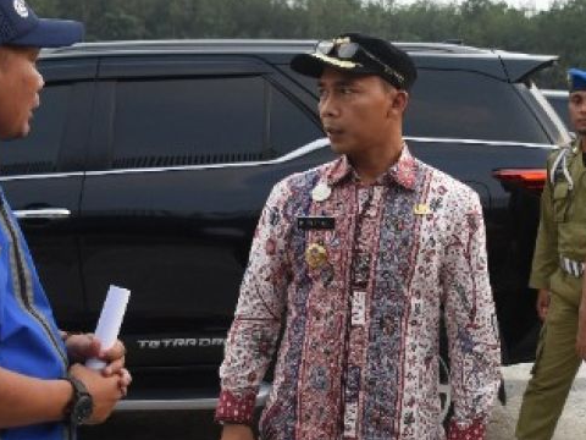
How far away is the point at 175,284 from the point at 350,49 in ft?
8.84

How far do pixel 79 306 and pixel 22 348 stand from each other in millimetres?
3134

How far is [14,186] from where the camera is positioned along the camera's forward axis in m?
5.29

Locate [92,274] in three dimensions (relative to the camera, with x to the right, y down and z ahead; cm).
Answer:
(-94, 26, 524)

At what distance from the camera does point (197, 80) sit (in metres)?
5.50

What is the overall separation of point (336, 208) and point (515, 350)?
2914mm

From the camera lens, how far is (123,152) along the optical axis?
212 inches

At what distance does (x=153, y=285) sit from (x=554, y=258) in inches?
75.2

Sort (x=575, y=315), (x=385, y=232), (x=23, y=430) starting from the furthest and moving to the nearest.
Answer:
(x=575, y=315) → (x=385, y=232) → (x=23, y=430)

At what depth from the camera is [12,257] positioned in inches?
88.2

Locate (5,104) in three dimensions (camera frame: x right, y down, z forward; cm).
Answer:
(-57, -23, 226)

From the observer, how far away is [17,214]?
521 centimetres

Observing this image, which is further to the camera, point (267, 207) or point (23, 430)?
point (267, 207)

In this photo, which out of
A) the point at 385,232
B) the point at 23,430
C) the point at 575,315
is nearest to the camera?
the point at 23,430

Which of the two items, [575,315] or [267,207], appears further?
[575,315]

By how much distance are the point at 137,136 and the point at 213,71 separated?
1.64ft

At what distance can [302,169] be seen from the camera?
5.33 metres

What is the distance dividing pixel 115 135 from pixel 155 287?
784mm

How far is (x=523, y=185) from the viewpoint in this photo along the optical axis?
17.4 feet

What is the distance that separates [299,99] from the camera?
5431 millimetres

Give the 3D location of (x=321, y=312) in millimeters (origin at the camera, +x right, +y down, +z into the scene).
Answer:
(74, 233, 2731)

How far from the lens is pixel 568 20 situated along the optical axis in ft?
220
